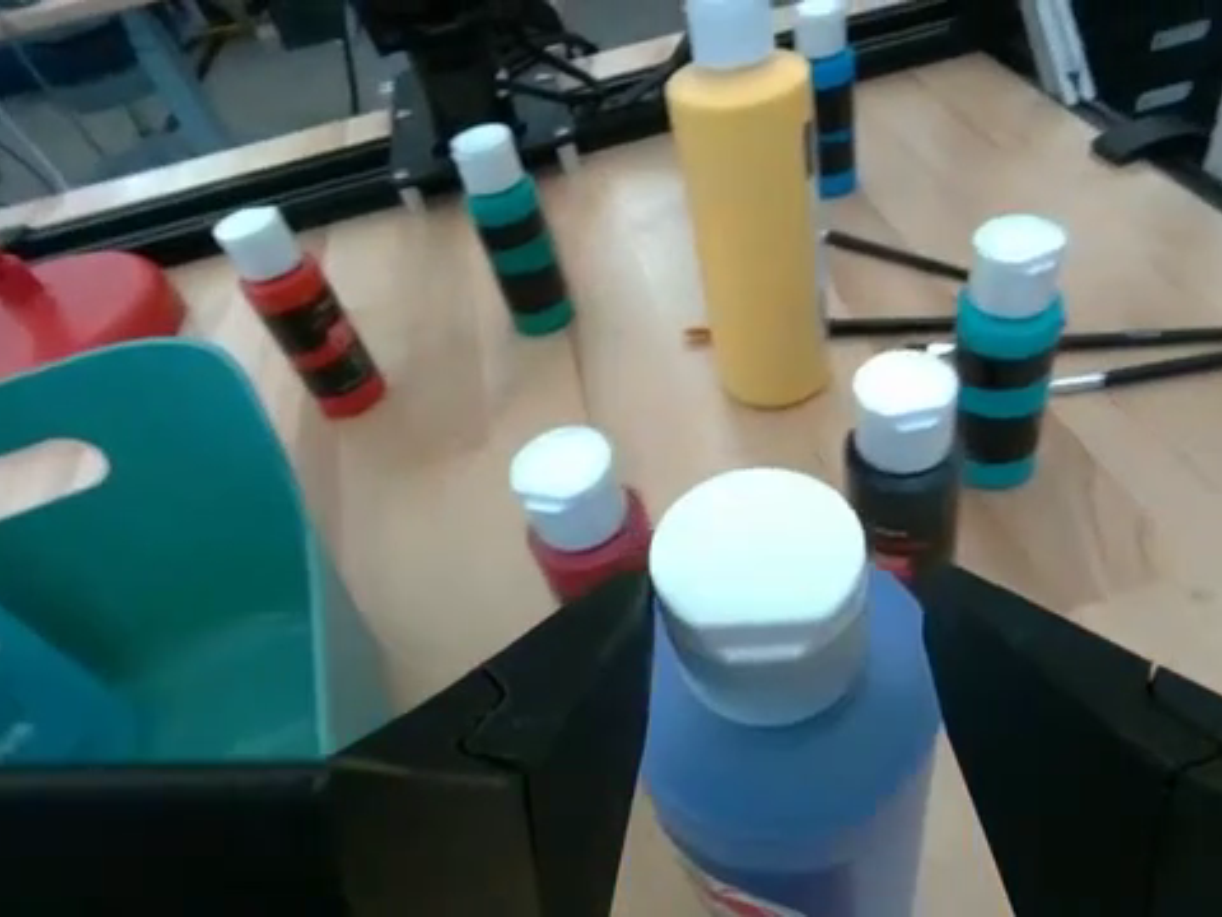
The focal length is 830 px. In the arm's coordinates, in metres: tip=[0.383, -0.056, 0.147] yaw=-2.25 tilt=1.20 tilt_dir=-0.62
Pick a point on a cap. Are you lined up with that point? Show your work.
Cap: pixel (759, 536)
Spot straight below the gripper: (795, 610)
Error right in the image ≈ -0.003 m
Error up in the image ≈ 0.004 m
Image right, in the arm's axes = (cos(yaw), sin(yaw)) = (cos(-2.25), sin(-2.25)) = (-0.628, -0.778)
Image up, in the arm's axes = (-sin(yaw), cos(yaw)) = (0.778, -0.628)
Move = error right * image right + error up * image up = -0.003 * (-0.628, -0.778) + 0.004 * (0.778, -0.628) = (0.005, 0.000) m
New position = tip + move = (0.383, -0.056) + (0.005, 0.000) = (0.388, -0.056) m
Distance to move = sqrt(0.005^2 + 0.000^2) = 0.005 m
Lined up (within 0.02 m)? 0.005 < 0.02, so yes
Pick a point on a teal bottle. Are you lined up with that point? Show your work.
Teal bottle: pixel (500, 192)
Spot straight below the gripper: (795, 610)
Error right in the image ≈ -0.120 m
Error up in the image ≈ 0.293 m
Image right, in the arm's axes = (cos(yaw), sin(yaw)) = (cos(-2.25), sin(-2.25)) = (-0.628, -0.778)
Image up, in the arm's axes = (-sin(yaw), cos(yaw)) = (0.778, -0.628)
Move = error right * image right + error up * image up = -0.120 * (-0.628, -0.778) + 0.293 * (0.778, -0.628) = (0.303, -0.091) m
New position = tip + move = (0.383, -0.056) + (0.303, -0.091) = (0.686, -0.147) m
Distance to move = sqrt(0.303^2 + (-0.091)^2) = 0.316 m
Lined up (within 0.02 m)? 0.316 >= 0.02, so no
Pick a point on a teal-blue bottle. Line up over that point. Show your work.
Teal-blue bottle: pixel (1009, 301)
Spot straight below the gripper: (795, 610)
Error right in the image ≈ 0.072 m
Error up in the image ≈ 0.157 m
Image right, in the arm's axes = (cos(yaw), sin(yaw)) = (cos(-2.25), sin(-2.25)) = (-0.628, -0.778)
Image up, in the arm's axes = (-sin(yaw), cos(yaw)) = (0.778, -0.628)
Move = error right * image right + error up * image up = 0.072 * (-0.628, -0.778) + 0.157 * (0.778, -0.628) = (0.077, -0.155) m
New position = tip + move = (0.383, -0.056) + (0.077, -0.155) = (0.460, -0.211) m
Distance to move = sqrt(0.077^2 + (-0.155)^2) = 0.173 m
Already lined up (within 0.02 m)? 0.173 >= 0.02, so no
